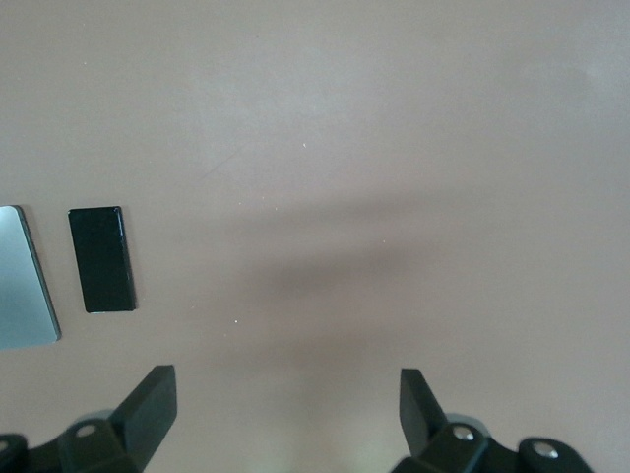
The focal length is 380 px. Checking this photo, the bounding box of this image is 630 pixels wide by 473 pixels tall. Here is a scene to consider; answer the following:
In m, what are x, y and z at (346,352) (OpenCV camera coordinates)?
(0.047, 0.181, 0.604)

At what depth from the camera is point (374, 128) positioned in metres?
0.533

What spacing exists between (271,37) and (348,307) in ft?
1.308

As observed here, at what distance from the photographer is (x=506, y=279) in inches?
23.10

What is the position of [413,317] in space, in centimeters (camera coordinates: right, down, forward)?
(15.1, 12.5, 59.5)

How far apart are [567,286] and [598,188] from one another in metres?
0.154

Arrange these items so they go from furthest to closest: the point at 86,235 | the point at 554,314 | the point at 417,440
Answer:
the point at 554,314
the point at 86,235
the point at 417,440

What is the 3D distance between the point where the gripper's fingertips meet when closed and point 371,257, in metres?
0.420

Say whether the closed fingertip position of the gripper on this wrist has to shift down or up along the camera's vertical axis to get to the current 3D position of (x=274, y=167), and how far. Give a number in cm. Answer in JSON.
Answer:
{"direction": "up", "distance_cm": 16.0}

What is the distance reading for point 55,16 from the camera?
0.489 m

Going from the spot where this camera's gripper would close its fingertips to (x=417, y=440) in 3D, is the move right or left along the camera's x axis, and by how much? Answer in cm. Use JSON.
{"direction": "right", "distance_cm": 4.4}

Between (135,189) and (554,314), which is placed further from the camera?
(554,314)

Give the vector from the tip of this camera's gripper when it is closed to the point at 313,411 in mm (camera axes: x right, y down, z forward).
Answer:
(4, 225, 461)

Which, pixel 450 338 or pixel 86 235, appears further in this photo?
pixel 450 338

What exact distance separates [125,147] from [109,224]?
0.112 metres

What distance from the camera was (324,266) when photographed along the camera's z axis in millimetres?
573

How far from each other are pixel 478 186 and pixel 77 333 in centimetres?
64.7

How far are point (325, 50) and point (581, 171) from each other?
410 millimetres

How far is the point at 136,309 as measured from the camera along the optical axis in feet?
1.897

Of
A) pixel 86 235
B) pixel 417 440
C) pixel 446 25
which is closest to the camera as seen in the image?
pixel 417 440

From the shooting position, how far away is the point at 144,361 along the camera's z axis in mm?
597

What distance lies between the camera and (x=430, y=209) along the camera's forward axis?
0.560 m

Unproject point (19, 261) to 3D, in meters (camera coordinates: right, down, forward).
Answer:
(-0.435, 0.034, 0.550)

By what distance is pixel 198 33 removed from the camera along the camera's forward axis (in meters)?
0.499

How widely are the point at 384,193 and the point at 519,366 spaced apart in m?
0.366

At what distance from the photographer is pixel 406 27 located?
50.6 cm

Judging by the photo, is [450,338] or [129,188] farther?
[450,338]
